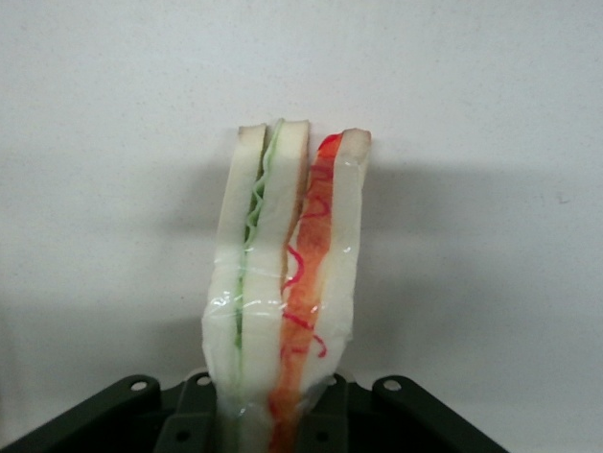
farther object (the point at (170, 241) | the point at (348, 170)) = The point at (170, 241).
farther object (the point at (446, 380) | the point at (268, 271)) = The point at (446, 380).
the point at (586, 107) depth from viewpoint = 6.3 in.
